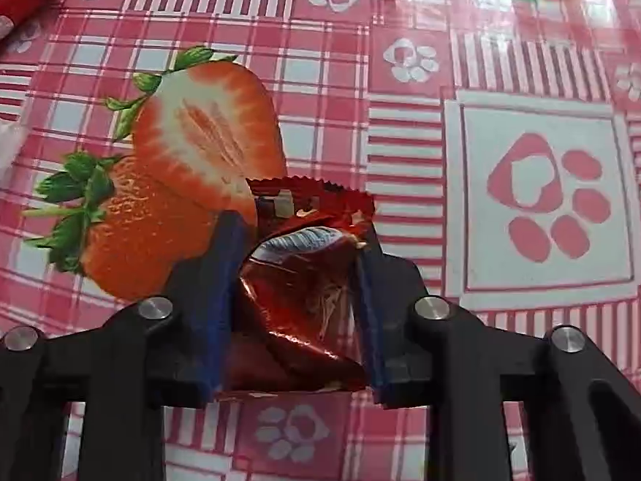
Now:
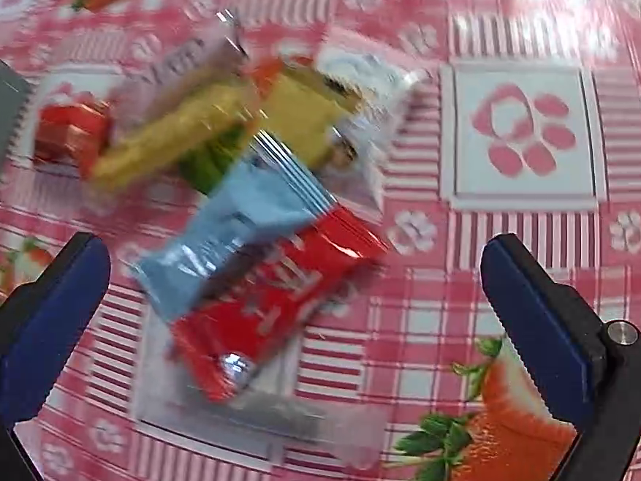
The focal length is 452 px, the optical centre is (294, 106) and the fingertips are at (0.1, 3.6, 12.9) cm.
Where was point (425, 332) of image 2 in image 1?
[87, 65]
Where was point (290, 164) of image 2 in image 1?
out of view
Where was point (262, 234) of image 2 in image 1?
out of view
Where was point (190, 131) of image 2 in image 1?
out of view
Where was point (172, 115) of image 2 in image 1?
out of view
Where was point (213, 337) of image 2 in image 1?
out of view
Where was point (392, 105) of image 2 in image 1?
out of view
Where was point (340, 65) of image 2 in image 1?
out of view
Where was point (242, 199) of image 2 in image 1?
out of view
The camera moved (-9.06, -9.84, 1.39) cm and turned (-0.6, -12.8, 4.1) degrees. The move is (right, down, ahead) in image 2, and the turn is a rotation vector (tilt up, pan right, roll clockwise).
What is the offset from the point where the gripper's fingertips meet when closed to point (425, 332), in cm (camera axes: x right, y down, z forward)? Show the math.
In image 1: (87, 65)
Lens distortion: too large to triangulate
Depth ≈ 15.1 cm
Right of the camera ≈ 5.0 cm
Down from the camera ≈ 8.6 cm
From the fingertips = (right, down, depth) - fingertips = (5.0, 8.6, 15.1) - (0.1, 3.6, 12.9) = (4.9, 5.0, 2.2) cm
Would closing now pinch that exact spot? no
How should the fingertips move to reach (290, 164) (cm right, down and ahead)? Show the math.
In image 1: out of view, so can't triangulate
Depth ≈ 16.0 cm
Right of the camera = (x - centre x) · depth / focal length = (290 - 294) · 16.0 / 452 = -0.1 cm
Down from the camera = (y - centre y) · depth / focal length = (164 - 106) · 16.0 / 452 = 2.1 cm
From the fingertips = (right, down, depth) - fingertips = (-0.1, 2.1, 16.0) - (0.1, 3.6, 12.9) = (-0.2, -1.5, 3.1) cm
Would closing now pinch that exact spot? no
